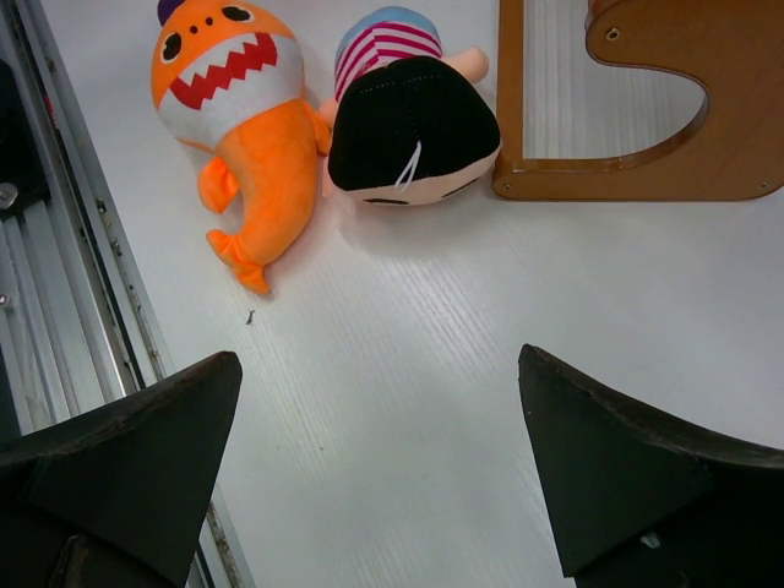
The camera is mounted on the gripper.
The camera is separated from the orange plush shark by 340 mm.
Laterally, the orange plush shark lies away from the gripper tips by 112 mm to the left.
